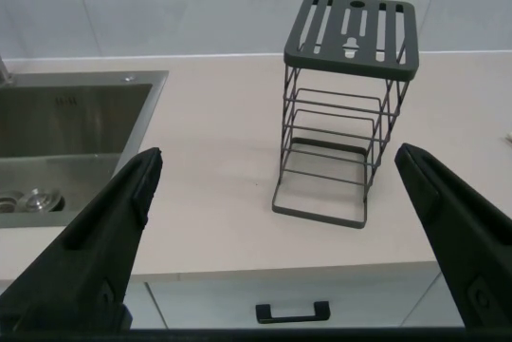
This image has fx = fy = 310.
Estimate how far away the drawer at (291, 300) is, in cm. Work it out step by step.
Actual size ≈ 35.0 cm
Edges: (160, 308), (423, 293)
Size in pixels = √((423 - 160)² + (308 - 293)²) = 263 px
Distance from the camera = focal length · actual size / size in pixels = 310 · 35.0 / 263 = 41.3 cm
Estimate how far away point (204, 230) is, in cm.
35.7
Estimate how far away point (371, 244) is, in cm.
34.6
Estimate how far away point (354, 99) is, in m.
0.58
